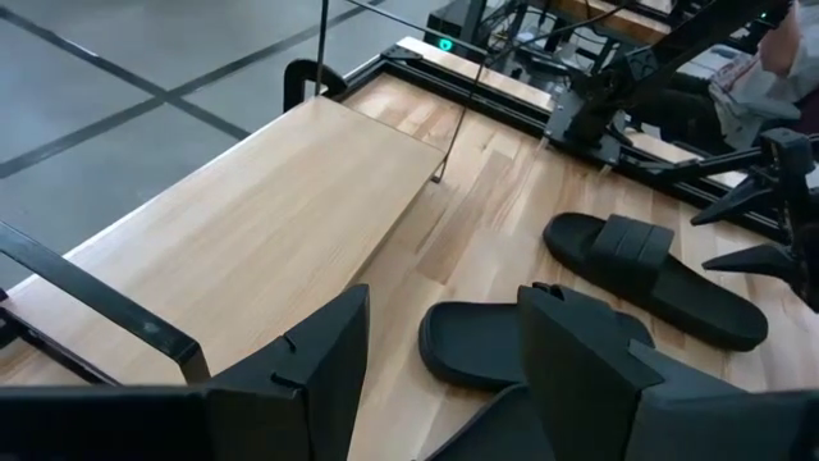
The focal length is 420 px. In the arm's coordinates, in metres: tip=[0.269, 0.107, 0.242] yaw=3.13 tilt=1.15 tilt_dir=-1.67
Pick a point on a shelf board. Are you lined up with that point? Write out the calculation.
Shelf board: pixel (256, 204)
Spot straight below the gripper: below the image
Error right in the image ≈ -0.130 m
Error up in the image ≈ 0.256 m
Image right, in the arm's axes = (cos(yaw), sin(yaw)) = (cos(3.13), sin(3.13)) = (-1.000, 0.012)
Image up, in the arm's axes = (-sin(yaw), cos(yaw)) = (-0.012, -1.000)
Move = error right · image right + error up · image up = -0.130 · (-1.000, 0.012) + 0.256 · (-0.012, -1.000) = (0.127, -0.258) m
New position = tip + move = (0.269, 0.107) + (0.127, -0.258) = (0.396, -0.151) m
Length of the move = √(0.127² + (-0.258)²) = 0.288 m
Lined up (within 0.02 m)? 0.288 ≥ 0.02, so no
